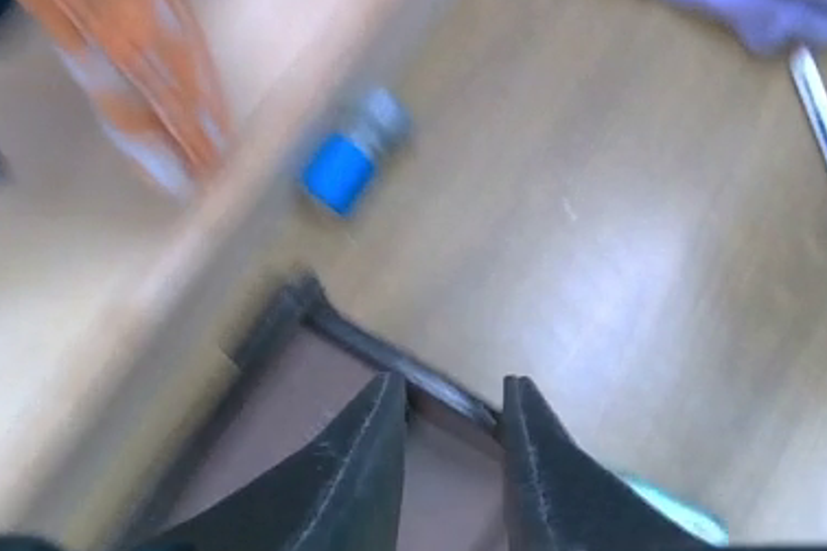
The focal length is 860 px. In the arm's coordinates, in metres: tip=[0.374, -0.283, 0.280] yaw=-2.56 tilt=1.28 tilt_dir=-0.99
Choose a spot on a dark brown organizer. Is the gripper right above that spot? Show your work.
Dark brown organizer: pixel (305, 359)
Spot straight below the gripper: (477, 529)
Gap right in the picture ~ -0.056 m
Gap up in the picture ~ 0.048 m
Picture right, in the arm's axes = (cos(yaw), sin(yaw)) = (cos(-2.56), sin(-2.56)) = (-0.836, -0.549)
Picture up, in the arm's axes = (-sin(yaw), cos(yaw)) = (0.549, -0.836)
Move = gap right * picture right + gap up * picture up = -0.056 * (-0.836, -0.549) + 0.048 * (0.549, -0.836) = (0.073, -0.009) m
Target = tip + move = (0.374, -0.283) + (0.073, -0.009) = (0.447, -0.292) m
Distance to move = sqrt(0.073**2 + (-0.009)**2) = 0.074 m
Lined up (within 0.02 m)? 0.074 >= 0.02, so no
